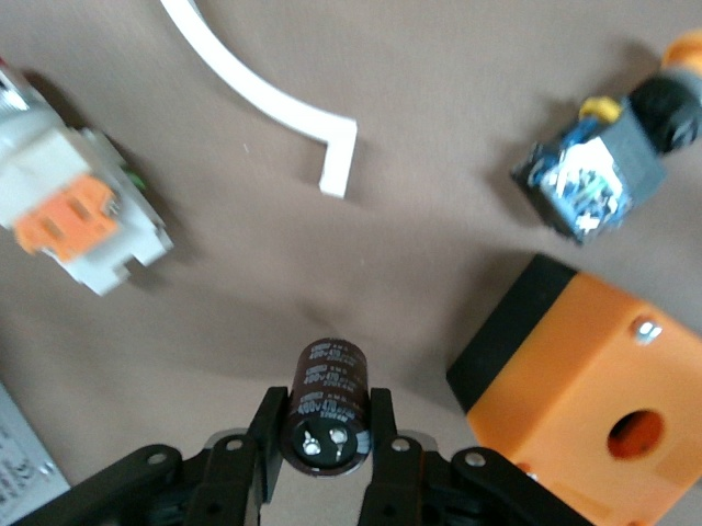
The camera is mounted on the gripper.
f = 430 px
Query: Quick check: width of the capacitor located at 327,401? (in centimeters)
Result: 2.6
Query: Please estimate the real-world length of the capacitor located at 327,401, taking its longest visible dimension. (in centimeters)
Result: 4.8
